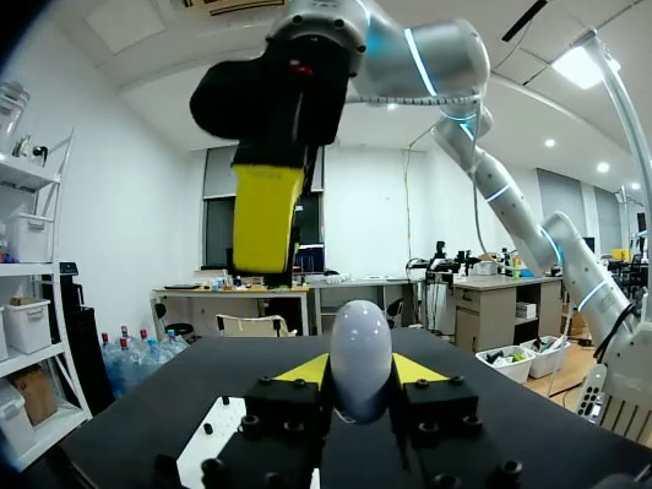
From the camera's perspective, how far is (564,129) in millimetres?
1785

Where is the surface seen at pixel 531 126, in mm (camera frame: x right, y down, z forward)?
(2228, -1392, 1986)

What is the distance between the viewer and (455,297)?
1881 mm

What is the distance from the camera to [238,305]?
280.9 cm

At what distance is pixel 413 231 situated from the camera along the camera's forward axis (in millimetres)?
3020

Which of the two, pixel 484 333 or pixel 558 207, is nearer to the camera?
pixel 484 333

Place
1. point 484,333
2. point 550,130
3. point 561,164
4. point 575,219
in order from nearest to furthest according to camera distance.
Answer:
point 484,333 < point 550,130 < point 561,164 < point 575,219

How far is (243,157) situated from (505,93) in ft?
8.482

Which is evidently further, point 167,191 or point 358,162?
point 358,162

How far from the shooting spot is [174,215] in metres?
2.764

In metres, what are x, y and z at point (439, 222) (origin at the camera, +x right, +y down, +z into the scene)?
(1.368, -0.282, 2.919)

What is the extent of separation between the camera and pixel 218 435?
0.236m

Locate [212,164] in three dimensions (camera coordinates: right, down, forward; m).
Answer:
(-1.529, -1.060, 3.097)

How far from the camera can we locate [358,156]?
3.108 m

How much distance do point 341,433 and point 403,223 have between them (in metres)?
2.964

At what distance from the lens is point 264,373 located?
0.455 metres

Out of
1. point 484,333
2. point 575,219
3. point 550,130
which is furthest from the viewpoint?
point 575,219

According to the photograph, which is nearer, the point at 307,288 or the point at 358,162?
the point at 307,288

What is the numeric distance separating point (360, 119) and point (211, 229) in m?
2.215

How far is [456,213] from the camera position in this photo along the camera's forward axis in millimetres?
2876

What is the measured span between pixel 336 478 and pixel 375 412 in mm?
185

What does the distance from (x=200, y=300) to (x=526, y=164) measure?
494.1 centimetres

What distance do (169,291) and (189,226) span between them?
102.7cm
